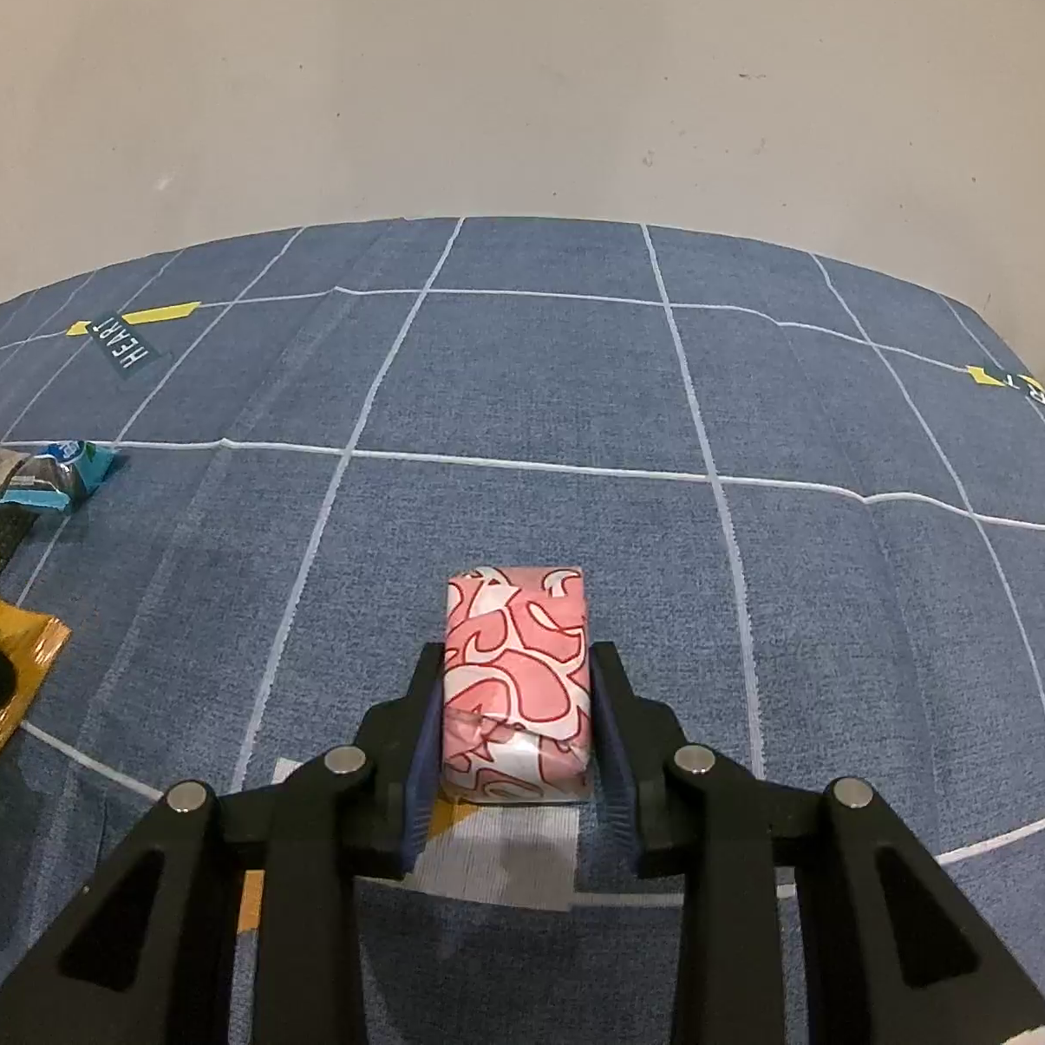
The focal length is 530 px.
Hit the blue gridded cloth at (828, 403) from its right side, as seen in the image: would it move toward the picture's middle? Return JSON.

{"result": "yes"}

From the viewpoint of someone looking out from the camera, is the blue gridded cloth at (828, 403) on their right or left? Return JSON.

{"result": "right"}

